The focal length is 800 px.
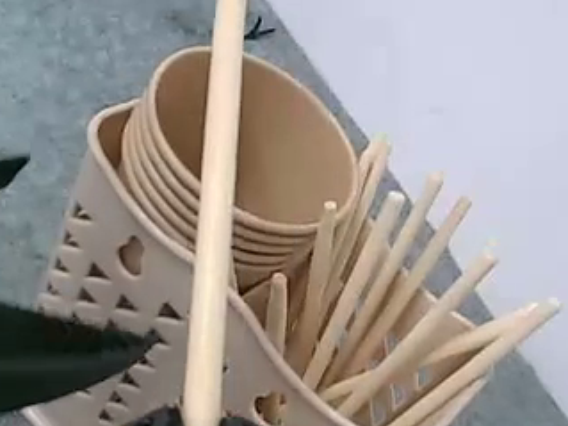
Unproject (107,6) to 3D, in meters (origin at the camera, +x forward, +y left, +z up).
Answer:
(0.536, 0.116, 0.135)

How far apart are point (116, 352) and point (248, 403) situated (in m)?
0.075

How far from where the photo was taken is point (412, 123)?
590mm

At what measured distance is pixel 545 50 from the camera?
1.659 ft

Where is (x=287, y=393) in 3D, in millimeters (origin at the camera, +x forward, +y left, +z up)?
(249, -1, -57)

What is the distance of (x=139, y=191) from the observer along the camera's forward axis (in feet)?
0.845

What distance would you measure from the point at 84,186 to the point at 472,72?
1.134ft

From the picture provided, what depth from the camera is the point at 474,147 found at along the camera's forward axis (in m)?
0.553

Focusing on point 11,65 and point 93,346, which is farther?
point 11,65

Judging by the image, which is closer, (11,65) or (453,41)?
(11,65)

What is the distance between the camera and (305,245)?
280 millimetres

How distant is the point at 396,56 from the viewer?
59.4cm

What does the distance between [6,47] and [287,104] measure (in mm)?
247

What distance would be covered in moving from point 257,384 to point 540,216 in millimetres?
320

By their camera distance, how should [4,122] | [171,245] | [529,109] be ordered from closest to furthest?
[171,245] < [4,122] < [529,109]

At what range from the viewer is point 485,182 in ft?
1.798

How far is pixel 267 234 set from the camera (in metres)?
0.266

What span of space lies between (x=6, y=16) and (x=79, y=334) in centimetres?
35.5

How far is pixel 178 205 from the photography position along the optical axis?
0.819 feet

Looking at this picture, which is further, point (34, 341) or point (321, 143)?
point (321, 143)

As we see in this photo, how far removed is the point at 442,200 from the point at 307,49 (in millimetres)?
177

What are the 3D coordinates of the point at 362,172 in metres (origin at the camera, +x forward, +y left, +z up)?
(0.284, -0.027, 0.014)

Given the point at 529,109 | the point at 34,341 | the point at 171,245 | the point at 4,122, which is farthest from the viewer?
the point at 529,109
